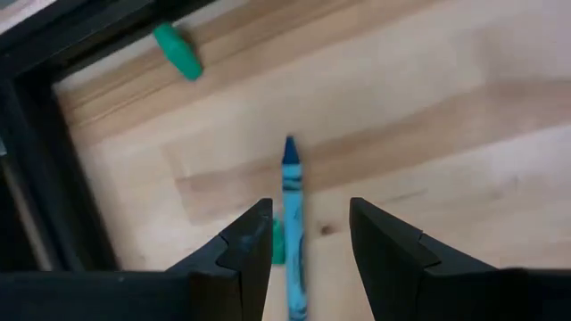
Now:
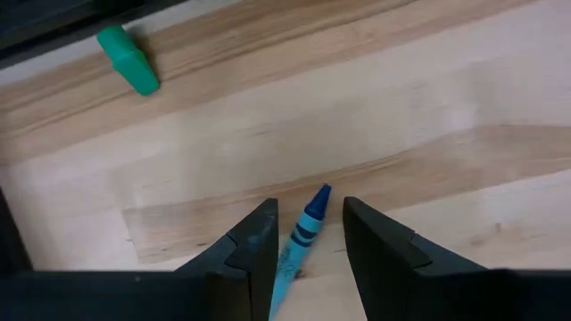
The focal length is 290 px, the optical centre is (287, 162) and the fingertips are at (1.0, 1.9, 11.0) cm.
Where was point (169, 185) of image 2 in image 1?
[212, 155]
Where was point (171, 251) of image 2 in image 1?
[217, 213]
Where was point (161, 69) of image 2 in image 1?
[204, 56]
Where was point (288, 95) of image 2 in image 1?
[310, 71]
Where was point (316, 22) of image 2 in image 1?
[331, 5]
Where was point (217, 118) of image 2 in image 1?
[250, 95]
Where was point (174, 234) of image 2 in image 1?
[218, 197]
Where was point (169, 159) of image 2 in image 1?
[212, 132]
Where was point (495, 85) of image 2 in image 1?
[498, 47]
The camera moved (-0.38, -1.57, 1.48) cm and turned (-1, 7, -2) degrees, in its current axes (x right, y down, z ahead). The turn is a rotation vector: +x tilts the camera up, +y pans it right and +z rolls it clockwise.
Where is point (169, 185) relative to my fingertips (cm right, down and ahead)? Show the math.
Same point in image 1: (212, 155)
Lens distortion: small
Corrected for the turn = (212, 155) rotated by (1, -7, 2) degrees = (173, 146)
Parallax in y = 146 - 185 = -39 px
Pixels from centre = 146 - 162 = -16 px
Depth = (focal length · move down - pixels from centre · move ahead) / parallax = (290 · (-1.57) - (-16) · 1.48) / (-39) = (-455.3 - (-23.68)) / (-39) = -431.62 / (-39) = 11.1 cm
Right of the camera = (x - centre x) · depth / focal length = (169 - 287) · 11.1 / 290 = -4.5 cm
Down from the camera = (y - centre y) · depth / focal length = (185 - 162) · 11.1 / 290 = 0.9 cm
Offset = (right, down, depth) - fingertips = (-4.5, 0.9, 11.1) - (1.0, 1.9, 11.0) = (-5.5, -1.0, 0.1) cm
Between the fingers? no
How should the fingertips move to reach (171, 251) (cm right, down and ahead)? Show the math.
Same point in image 1: (217, 213)
Lens distortion: small
Corrected for the turn = (217, 213) rotated by (1, -7, 2) degrees = (177, 206)
Parallax in y = 206 - 251 = -45 px
Pixels from centre = 206 - 162 = 44 px
Depth = (focal length · move down - pixels from centre · move ahead) / parallax = (290 · (-1.57) - 44 · 1.48) / (-45) = (-455.3 - 65.12) / (-45) = -520.42 / (-45) = 11.6 cm
Right of the camera = (x - centre x) · depth / focal length = (171 - 287) · 11.6 / 290 = -4.6 cm
Down from the camera = (y - centre y) · depth / focal length = (251 - 162) · 11.6 / 290 = 3.6 cm
Offset = (right, down, depth) - fingertips = (-4.6, 3.6, 11.6) - (1.0, 1.9, 11.0) = (-5.6, 1.7, 0.6) cm
Between the fingers? no
